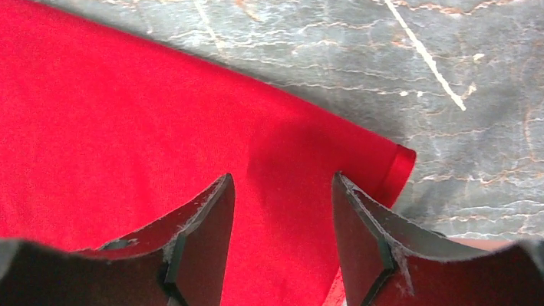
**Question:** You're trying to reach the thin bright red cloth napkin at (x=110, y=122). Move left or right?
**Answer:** Left.

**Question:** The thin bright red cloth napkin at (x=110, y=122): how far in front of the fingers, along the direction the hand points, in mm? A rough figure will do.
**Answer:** 37 millimetres.

